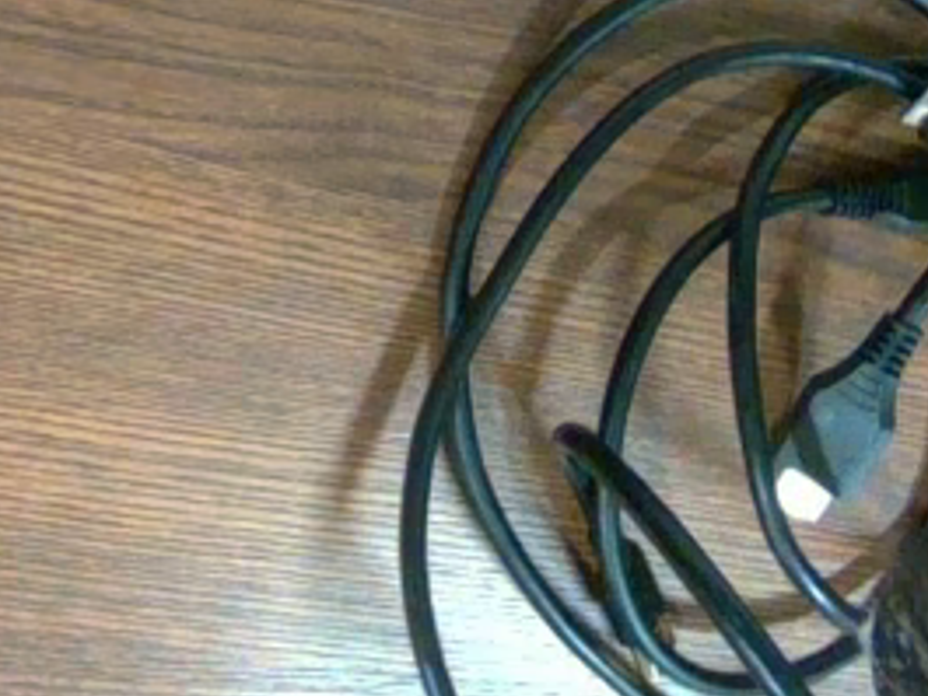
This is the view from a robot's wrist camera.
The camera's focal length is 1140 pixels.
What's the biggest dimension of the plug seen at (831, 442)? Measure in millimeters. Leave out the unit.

53

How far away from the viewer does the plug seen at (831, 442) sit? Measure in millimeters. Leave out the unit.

263

